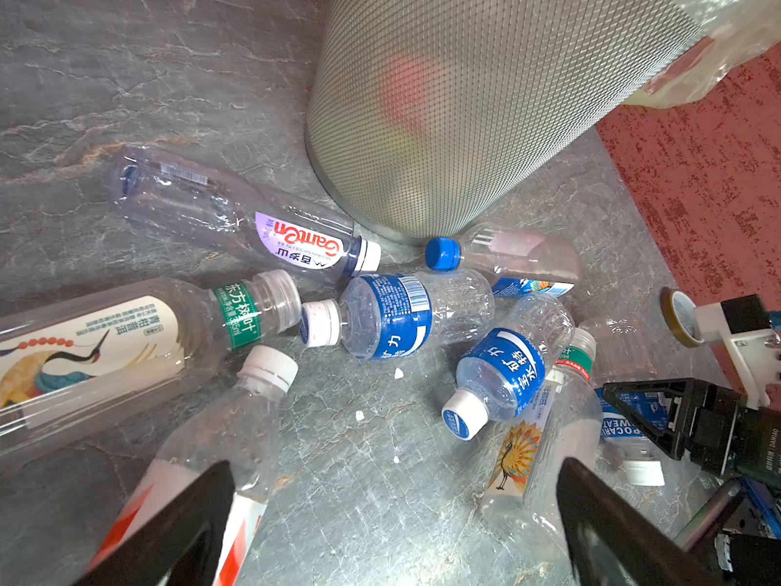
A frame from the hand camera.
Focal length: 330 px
[request] Suppose the planner mirrors the frame horizontally. Which side, left or right, holds the beige-and-orange-labelled bottle near <38, 377>? Answer in JSON.
[reply] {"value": "right"}
[request] If the picture were rotated 270 degrees clockwise, would the beige-and-orange-labelled bottle near <38, 377> appear below or above the white-capped bottle near <393, 314>? Answer in JSON.
[reply] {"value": "below"}
